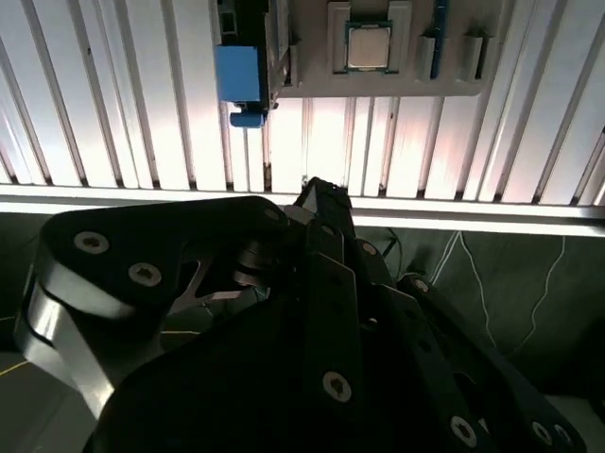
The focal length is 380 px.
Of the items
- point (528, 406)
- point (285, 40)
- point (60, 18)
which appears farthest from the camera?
point (60, 18)

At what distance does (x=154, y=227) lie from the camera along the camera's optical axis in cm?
8.5

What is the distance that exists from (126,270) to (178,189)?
0.350 m

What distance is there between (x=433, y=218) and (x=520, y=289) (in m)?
1.359

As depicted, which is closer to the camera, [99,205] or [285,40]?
[285,40]

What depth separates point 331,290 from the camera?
89 millimetres

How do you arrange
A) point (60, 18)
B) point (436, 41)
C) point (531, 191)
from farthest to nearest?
point (531, 191) > point (60, 18) > point (436, 41)

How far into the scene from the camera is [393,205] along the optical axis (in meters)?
0.399

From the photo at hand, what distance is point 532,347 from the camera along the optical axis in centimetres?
167.1

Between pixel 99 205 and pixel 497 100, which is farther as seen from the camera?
pixel 99 205

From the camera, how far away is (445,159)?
0.370 meters

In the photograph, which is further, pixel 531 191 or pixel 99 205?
pixel 99 205

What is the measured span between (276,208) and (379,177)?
0.285 meters

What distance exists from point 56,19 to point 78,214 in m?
0.345

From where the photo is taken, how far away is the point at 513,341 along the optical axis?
165.6 centimetres

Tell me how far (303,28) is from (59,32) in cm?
21.7

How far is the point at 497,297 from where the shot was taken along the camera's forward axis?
1535 mm

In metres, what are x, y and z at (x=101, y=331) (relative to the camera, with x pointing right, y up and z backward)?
(-0.038, -0.020, -0.070)

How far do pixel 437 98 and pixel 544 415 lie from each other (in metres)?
0.311

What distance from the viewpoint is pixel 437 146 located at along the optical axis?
363 millimetres

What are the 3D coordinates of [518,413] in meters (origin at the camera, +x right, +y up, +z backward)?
(0.048, -0.041, -0.081)

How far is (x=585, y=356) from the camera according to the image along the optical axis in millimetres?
1681

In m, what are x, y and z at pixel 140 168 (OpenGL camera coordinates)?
(-0.169, 0.060, -0.394)
